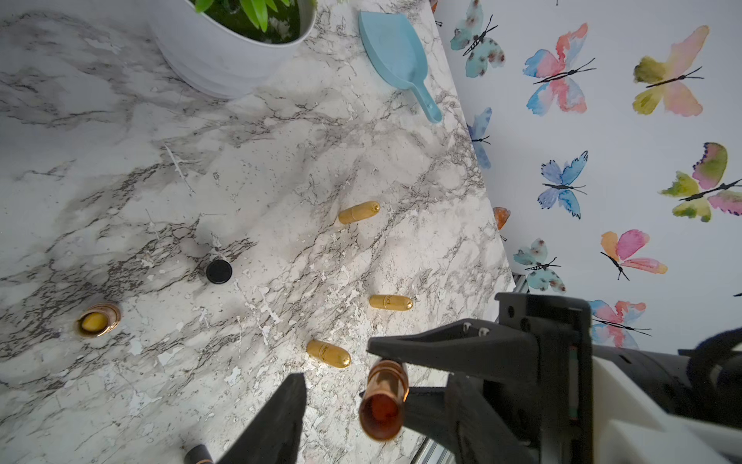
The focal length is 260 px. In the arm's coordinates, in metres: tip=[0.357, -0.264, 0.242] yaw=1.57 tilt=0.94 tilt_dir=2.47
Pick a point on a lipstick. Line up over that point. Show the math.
Lipstick: at (384, 402)
Spot straight below the gripper: (230, 330)
Error right in the image ≈ 0.020 m
Error up in the image ≈ -0.014 m
Image right, in the arm's axes = (cos(yaw), sin(yaw)) = (cos(1.57), sin(1.57)) = (0.001, 1.000)
Image up, in the arm's axes = (-sin(yaw), cos(yaw)) = (-1.000, 0.001)
Move = error right × image right + error up × image up = 0.020 × (0.001, 1.000) + (-0.014) × (-1.000, 0.001) = (0.014, 0.020) m
Goal = tip + move = (0.357, -0.264) + (0.014, 0.020) = (0.371, -0.244) m
Distance to move = √(0.014² + 0.020²) = 0.024 m
Already lined up (within 0.02 m)? 0.024 ≥ 0.02, so no
